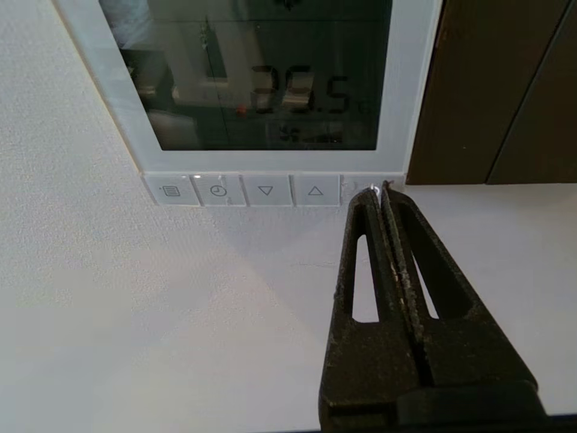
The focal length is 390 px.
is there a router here No.
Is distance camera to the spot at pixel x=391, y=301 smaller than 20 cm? Yes.
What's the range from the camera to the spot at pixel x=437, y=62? Roughly 9.0 cm from the viewpoint.
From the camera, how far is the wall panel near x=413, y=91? Approximately 9.4 cm.
